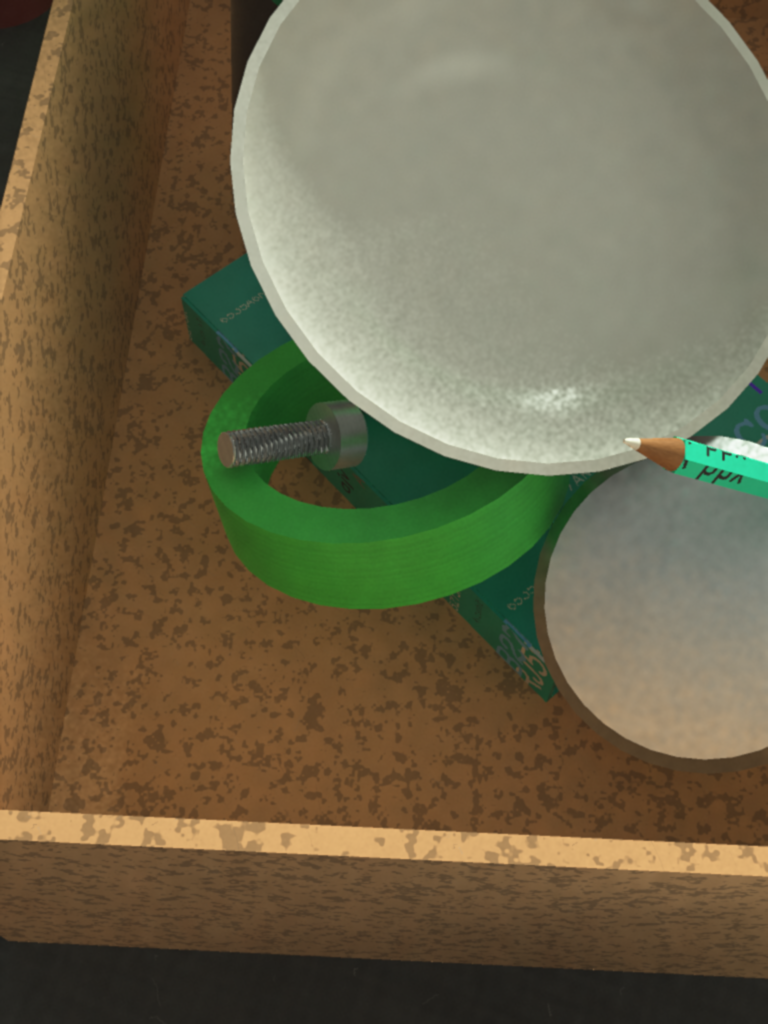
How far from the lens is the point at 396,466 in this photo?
1.250ft

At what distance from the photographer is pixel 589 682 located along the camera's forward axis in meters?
0.318

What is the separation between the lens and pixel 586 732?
0.366 meters

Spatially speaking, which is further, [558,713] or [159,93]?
[159,93]

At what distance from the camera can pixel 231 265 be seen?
41.7 centimetres

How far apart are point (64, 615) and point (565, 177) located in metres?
0.190

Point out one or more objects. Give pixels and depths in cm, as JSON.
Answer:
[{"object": "bowl", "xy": [512, 217], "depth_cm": 34.1}]

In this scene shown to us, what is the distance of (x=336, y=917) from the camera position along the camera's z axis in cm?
28.8

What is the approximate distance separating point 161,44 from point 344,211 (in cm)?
17.7

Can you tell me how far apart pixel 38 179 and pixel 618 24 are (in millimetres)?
162

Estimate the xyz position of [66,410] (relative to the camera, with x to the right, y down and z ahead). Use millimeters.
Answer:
(-90, -29, 354)

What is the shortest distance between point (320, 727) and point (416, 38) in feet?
0.642

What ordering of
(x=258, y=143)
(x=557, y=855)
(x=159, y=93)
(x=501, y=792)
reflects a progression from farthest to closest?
(x=159, y=93), (x=501, y=792), (x=258, y=143), (x=557, y=855)

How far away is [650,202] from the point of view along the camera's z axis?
34.8 centimetres

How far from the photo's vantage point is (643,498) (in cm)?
31.6

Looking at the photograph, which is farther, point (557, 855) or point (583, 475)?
point (583, 475)

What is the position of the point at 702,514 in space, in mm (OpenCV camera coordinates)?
(80, 1, 310)

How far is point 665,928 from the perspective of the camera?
0.281 m
